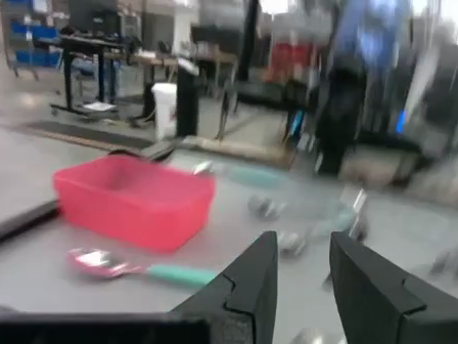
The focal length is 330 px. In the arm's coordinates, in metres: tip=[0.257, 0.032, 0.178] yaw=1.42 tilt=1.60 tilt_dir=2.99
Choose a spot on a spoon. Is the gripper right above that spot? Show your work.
Spoon: at (95, 262)
Where the gripper would land: below the image
Offset right in the image ≈ -0.171 m
Offset up in the image ≈ 0.209 m
Image right, in the arm's axes = (cos(yaw), sin(yaw)) = (cos(1.42), sin(1.42)) = (0.150, 0.989)
Image up, in the arm's axes = (-sin(yaw), cos(yaw)) = (-0.989, 0.150)
Move = offset right × image right + offset up × image up = -0.171 × (0.150, 0.989) + 0.209 × (-0.989, 0.150) = (-0.232, -0.138) m
New position = tip + move = (0.257, 0.032) + (-0.232, -0.138) = (0.025, -0.106) m
Length of the move = √((-0.232)² + (-0.138)²) = 0.270 m
Lined up (within 0.02 m)? 0.270 ≥ 0.02, so no
